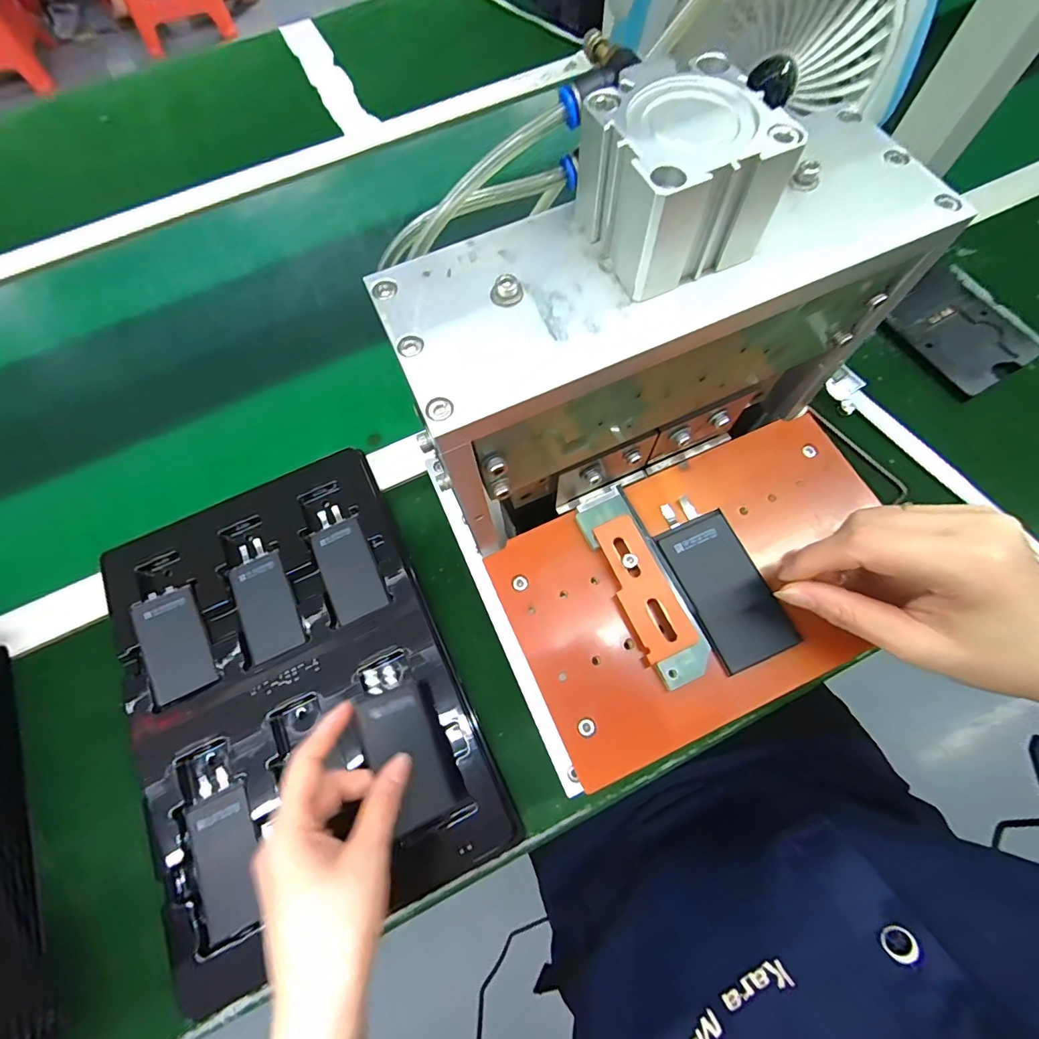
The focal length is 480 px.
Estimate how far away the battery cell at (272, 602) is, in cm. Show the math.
Endpoints: (252, 558), (280, 656)
Real span ≈ 8.3 cm
Span in the image = √((280 − 252)² + (656 − 558)²) = 102 px
Distance from the camera = focal length × real span ÷ span in the image = 480 × 8.3 ÷ 102 = 39.1 cm
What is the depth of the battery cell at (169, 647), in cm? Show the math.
Endpoints: (158, 595), (187, 697)
Real span ≈ 8.2 cm
Span in the image = √((187 − 158)² + (697 − 595)²) = 106 px
Distance from the camera = focal length × real span ÷ span in the image = 480 × 8.2 ÷ 106 = 37.1 cm
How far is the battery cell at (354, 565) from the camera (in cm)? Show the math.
Endpoints: (333, 524), (365, 616)
Real span ≈ 8.1 cm
Span in the image = √((365 − 333)² + (616 − 524)²) = 97 px
Distance from the camera = focal length × real span ÷ span in the image = 480 × 8.1 ÷ 97 = 40.1 cm
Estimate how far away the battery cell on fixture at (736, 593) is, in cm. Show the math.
Endpoints: (688, 521), (766, 660)
Real span ≈ 9.0 cm
Span in the image = √((766 − 688)² + (660 − 521)²) = 159 px
Distance from the camera = focal length × real span ÷ span in the image = 480 × 9.0 ÷ 159 = 27.2 cm
